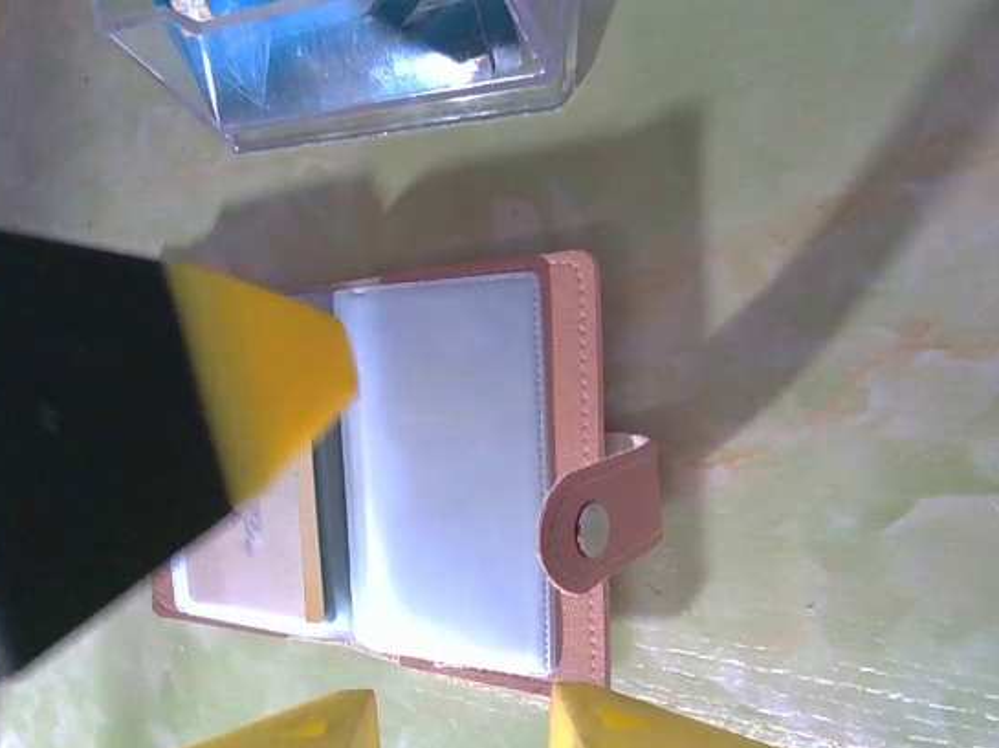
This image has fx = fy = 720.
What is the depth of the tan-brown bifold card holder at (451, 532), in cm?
18.8
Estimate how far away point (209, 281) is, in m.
0.097
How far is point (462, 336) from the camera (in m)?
0.169
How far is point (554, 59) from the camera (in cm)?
15.8
